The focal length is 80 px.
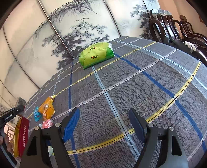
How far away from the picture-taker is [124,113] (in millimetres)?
131

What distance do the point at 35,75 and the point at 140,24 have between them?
1.222 m

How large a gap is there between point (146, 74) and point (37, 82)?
891mm

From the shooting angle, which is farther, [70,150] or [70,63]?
[70,63]

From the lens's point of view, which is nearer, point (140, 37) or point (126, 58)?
point (126, 58)

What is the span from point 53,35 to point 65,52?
19.7cm

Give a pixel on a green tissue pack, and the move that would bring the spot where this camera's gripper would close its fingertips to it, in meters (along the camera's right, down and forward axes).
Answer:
[96,55], offset (-0.028, -0.154, 0.147)

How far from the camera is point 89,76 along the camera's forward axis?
260 millimetres

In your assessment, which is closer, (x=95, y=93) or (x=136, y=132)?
(x=136, y=132)

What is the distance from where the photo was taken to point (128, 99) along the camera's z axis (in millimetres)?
148

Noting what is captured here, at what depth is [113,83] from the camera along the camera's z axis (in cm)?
19.3

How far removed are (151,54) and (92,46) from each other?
23.2cm

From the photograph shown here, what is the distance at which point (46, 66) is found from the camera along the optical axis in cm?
55.9

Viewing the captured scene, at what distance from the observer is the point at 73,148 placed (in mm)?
114

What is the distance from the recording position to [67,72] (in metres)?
0.398

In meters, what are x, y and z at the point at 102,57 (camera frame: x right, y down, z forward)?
(-0.006, -0.112, 0.282)

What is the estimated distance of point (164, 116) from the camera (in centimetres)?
9.4

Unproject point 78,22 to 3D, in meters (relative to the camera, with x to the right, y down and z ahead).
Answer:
(-0.203, -0.517, 0.452)
